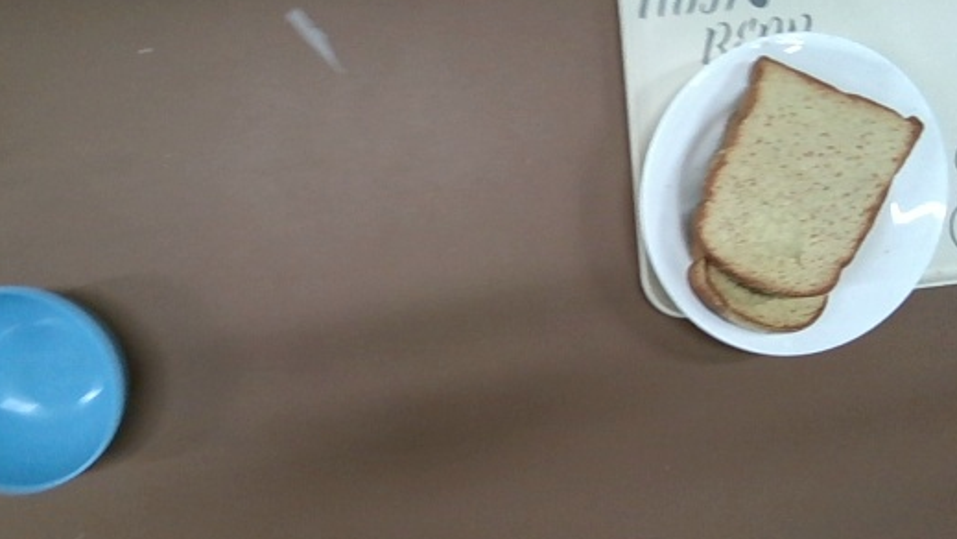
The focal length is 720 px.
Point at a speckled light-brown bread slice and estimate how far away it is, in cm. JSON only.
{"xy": [810, 157], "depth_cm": 46.8}
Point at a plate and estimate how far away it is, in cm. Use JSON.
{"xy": [895, 253], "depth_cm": 53.8}
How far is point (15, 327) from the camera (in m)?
0.482
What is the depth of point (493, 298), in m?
0.522
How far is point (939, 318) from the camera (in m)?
0.546
